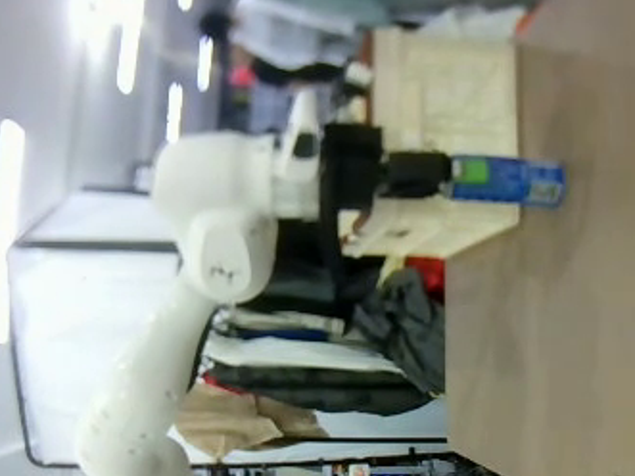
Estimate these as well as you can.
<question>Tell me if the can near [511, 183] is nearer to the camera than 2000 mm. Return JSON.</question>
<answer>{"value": true}</answer>
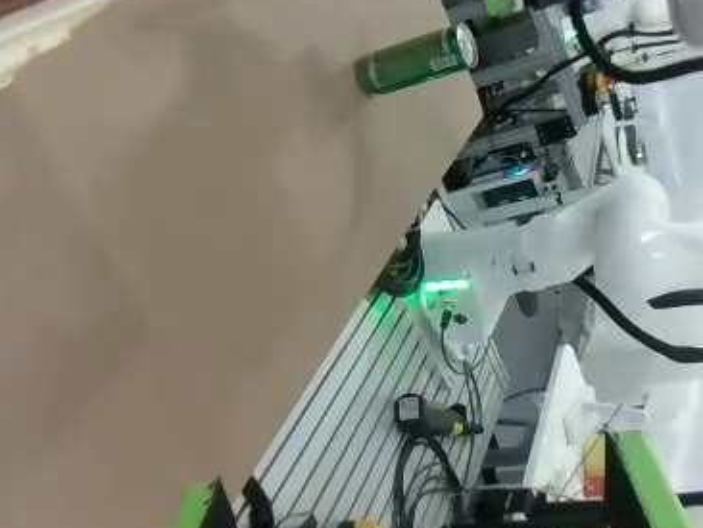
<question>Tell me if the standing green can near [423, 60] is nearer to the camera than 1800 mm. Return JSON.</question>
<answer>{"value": true}</answer>
